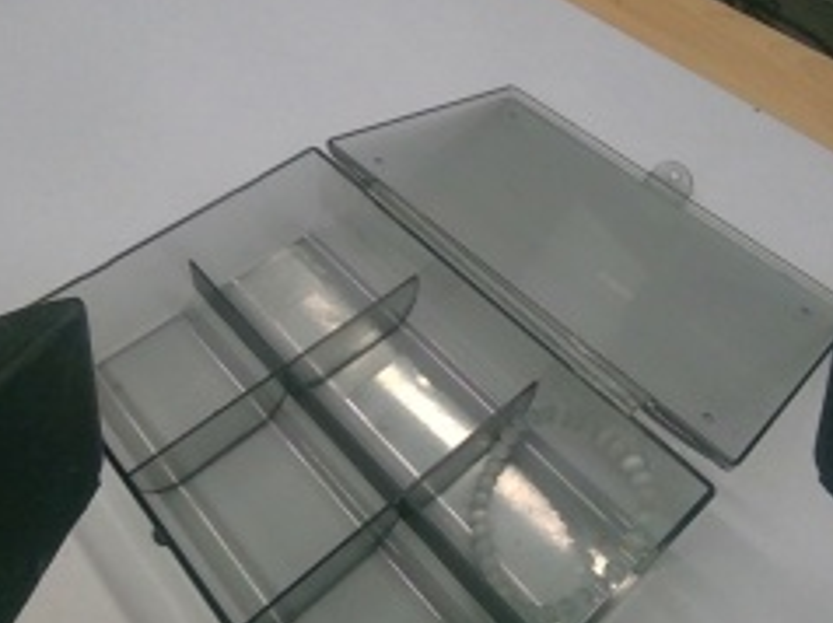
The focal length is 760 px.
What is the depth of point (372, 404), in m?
0.27
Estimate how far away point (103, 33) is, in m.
0.41
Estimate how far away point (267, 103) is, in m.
0.38
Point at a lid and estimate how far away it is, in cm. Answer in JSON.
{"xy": [680, 316], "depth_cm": 29.9}
